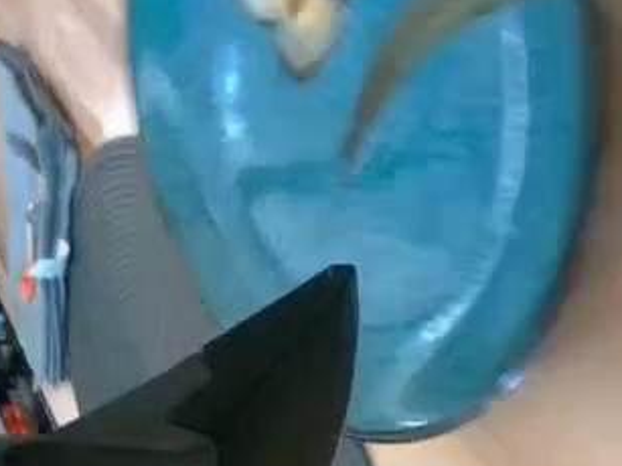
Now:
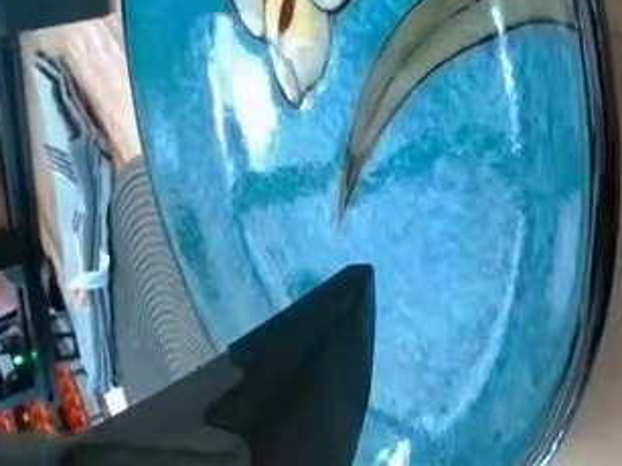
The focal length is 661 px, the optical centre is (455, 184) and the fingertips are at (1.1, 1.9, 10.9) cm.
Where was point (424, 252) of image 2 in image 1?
[420, 222]
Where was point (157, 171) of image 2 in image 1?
[158, 143]
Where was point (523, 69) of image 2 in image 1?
[523, 36]
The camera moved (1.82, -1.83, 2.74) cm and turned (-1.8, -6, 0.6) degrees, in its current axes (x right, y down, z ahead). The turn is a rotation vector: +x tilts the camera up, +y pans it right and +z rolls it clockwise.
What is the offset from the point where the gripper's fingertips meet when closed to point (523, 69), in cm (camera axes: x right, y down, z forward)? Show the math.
Same point in image 1: (523, 36)
Lens distortion: small
Without the rotation = (523, 36) rotated by (1.8, 6, -0.6) degrees = (593, 10)
Disparity in x = 593 − 523 = 70 px
Pixels from centre = 593 − 455 = 138 px
Depth = (focal length × move right − pixels from centre × move ahead) ÷ disparity = (661 × 1.82 − 138 × 2.74) ÷ 70 = (1203.02 − 378.12) ÷ 70 = 824.9 ÷ 70 = 11.8 cm
Right of the camera = (x − centre x) × depth ÷ focal length = (523 − 455) × 11.8 ÷ 661 = 1.2 cm
Down from the camera = (y − centre y) × depth ÷ focal length = (69 − 184) × 11.8 ÷ 661 = -2.1 cm
Offset = (right, down, depth) − fingertips = (1.2, -2.1, 11.8) − (1.1, 1.9, 10.9) = (0.1, -4.0, 0.9) cm
Between the fingers? no
